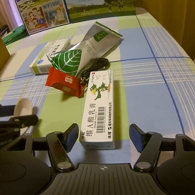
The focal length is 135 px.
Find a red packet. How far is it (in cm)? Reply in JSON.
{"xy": [64, 83], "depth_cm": 21.3}
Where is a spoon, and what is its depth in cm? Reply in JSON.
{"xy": [22, 108], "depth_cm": 20.4}
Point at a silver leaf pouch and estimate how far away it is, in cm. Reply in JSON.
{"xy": [86, 52], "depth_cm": 26.3}
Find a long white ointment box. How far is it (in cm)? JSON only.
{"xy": [99, 110], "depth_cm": 17.0}
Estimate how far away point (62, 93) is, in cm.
24.1
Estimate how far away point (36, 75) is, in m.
0.299
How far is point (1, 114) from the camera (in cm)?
17.3
